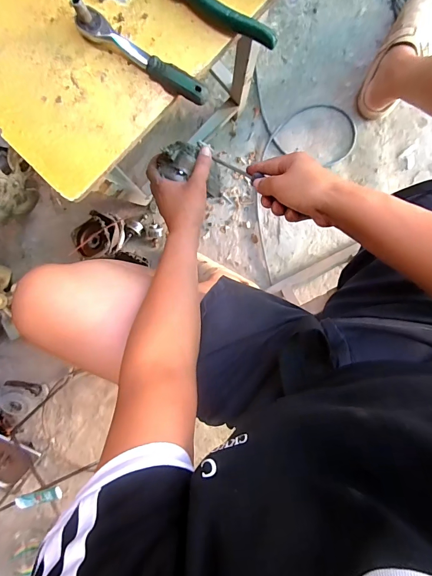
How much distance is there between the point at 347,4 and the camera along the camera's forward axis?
72.2 centimetres

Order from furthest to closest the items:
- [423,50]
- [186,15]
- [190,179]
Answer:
[423,50], [190,179], [186,15]

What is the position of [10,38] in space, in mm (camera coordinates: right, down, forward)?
(-211, -257, 363)

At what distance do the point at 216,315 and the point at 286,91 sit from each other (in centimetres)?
59.3

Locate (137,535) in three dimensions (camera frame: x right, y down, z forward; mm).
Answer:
(-42, 132, 185)

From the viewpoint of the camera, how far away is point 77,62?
370 millimetres

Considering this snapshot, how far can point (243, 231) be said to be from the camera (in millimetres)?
815

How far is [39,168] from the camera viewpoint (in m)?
0.389

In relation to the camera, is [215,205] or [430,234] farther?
[215,205]

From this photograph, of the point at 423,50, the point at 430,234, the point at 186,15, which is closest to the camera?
the point at 430,234

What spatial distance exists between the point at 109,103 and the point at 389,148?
0.646 meters

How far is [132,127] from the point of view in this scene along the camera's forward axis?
1.249 feet

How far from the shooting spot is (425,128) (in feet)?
2.471

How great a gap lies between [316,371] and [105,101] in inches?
14.33

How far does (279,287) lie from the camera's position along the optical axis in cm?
80.2

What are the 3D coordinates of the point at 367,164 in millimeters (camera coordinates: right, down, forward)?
(341, -277, 770)

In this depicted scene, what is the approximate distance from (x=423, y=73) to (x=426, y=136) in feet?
0.934

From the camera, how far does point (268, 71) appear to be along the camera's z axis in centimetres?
76.2

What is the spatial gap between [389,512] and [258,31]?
1.348ft

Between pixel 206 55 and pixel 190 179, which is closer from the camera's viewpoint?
pixel 206 55

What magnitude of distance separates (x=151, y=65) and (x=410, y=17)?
0.614 m

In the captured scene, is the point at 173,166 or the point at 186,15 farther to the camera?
the point at 173,166

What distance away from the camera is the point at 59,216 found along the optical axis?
0.832 metres
